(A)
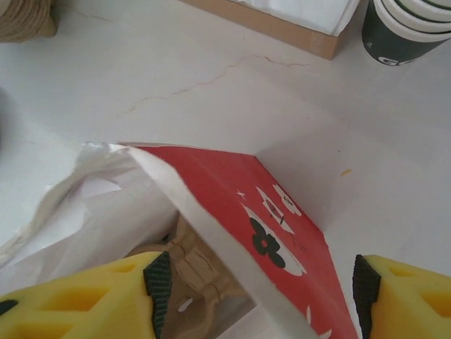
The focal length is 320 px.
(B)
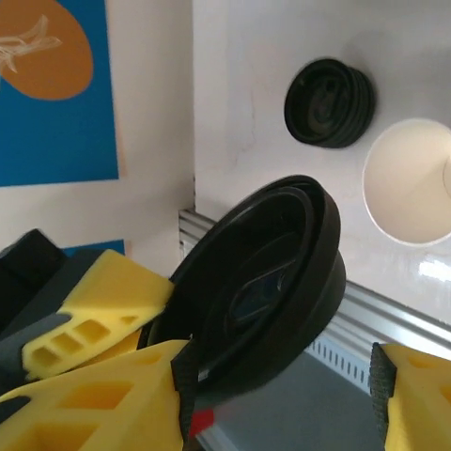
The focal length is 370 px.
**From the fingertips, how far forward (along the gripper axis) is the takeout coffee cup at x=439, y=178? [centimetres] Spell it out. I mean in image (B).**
twenty-six centimetres

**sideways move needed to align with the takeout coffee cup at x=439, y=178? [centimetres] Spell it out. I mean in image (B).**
right: fifteen centimetres

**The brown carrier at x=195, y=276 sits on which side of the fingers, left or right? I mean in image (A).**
left

